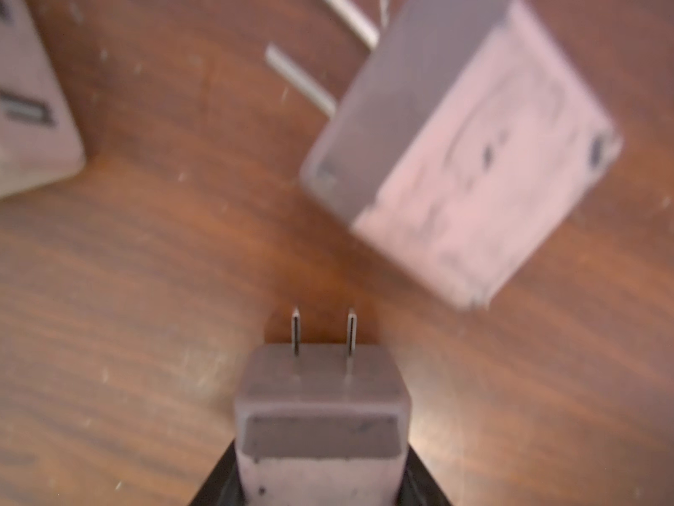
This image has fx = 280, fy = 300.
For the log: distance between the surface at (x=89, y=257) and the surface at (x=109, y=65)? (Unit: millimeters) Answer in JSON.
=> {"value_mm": 46}
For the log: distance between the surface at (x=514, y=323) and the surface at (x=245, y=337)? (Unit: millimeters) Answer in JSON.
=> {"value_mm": 81}
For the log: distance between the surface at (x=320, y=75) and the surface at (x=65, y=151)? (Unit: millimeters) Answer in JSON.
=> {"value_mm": 61}
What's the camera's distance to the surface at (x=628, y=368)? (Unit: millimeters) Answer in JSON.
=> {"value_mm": 97}
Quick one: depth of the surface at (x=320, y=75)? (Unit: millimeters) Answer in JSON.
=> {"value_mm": 70}
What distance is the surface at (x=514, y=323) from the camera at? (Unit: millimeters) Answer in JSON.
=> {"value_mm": 89}
